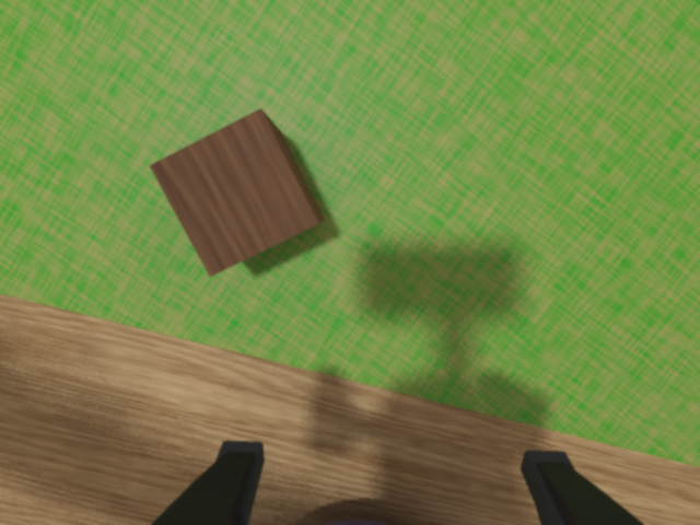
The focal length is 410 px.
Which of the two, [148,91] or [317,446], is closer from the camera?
[148,91]

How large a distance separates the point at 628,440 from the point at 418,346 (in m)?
0.113

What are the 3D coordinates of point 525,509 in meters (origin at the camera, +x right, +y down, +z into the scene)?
(0.087, 0.122, 0.201)

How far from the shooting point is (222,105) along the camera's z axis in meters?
0.174

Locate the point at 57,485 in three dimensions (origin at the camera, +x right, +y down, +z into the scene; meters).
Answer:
(-0.141, 0.108, 0.197)

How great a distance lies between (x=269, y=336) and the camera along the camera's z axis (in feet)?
0.617

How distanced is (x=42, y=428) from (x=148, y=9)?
19.5cm

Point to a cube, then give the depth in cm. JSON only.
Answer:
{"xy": [237, 191], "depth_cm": 13.7}

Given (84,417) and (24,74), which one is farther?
(84,417)

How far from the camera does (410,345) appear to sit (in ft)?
0.621

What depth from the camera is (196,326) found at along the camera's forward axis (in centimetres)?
18.7

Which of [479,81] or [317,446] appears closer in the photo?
[479,81]

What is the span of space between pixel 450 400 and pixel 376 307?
57 mm

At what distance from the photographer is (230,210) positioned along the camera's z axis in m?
0.138

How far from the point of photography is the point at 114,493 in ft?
0.649

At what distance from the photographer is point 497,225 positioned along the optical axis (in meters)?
0.182

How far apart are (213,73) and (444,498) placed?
22.3 centimetres

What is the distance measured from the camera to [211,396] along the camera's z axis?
19.1 cm
